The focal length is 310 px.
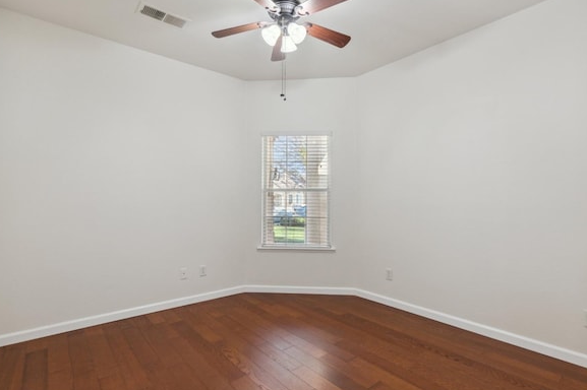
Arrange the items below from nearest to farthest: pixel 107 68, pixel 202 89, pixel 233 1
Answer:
pixel 233 1, pixel 107 68, pixel 202 89

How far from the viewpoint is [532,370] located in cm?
227

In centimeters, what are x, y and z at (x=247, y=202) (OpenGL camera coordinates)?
(-60, -10, -413)

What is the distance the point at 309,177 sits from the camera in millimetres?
4057

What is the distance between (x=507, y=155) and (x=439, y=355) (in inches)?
69.9

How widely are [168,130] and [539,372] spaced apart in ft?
13.0

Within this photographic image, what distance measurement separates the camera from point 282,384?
2.10 meters

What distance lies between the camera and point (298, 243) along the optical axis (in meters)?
4.06

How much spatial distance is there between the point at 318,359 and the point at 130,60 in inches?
132

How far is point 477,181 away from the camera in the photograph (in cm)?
290

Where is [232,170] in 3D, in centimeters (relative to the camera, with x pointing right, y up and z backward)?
(-79, 33, -404)

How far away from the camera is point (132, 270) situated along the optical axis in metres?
3.28

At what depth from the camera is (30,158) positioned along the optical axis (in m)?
2.74

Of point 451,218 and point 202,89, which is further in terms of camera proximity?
point 202,89

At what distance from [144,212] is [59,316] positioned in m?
1.17

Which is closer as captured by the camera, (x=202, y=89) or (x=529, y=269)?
(x=529, y=269)

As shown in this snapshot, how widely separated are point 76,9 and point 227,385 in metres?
3.17

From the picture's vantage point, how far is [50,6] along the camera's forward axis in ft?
8.38

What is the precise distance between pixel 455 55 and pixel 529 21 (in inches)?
24.3

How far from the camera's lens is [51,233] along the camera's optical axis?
284 centimetres

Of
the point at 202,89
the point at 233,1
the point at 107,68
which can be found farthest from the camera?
the point at 202,89

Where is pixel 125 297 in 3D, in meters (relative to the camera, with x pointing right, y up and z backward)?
(-1.72, -1.05, -3.24)
